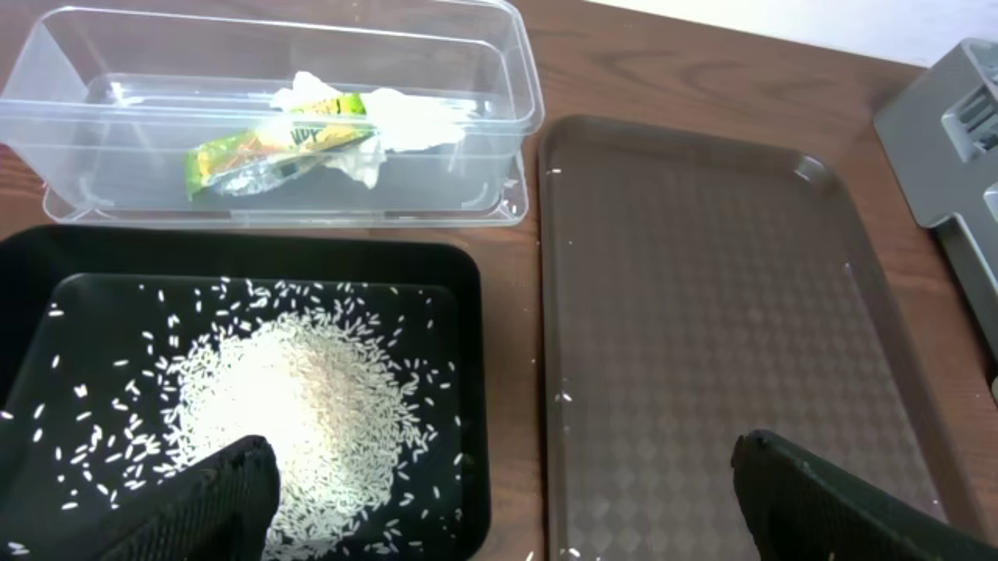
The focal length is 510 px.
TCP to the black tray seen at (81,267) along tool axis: 214 millimeters
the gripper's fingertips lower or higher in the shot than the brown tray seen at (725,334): Lower
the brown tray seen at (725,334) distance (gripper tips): 336 millimeters
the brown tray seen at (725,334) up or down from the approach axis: Down
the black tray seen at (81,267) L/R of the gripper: Left
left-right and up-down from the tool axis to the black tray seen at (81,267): 263 millimeters to the left, 58 millimeters down
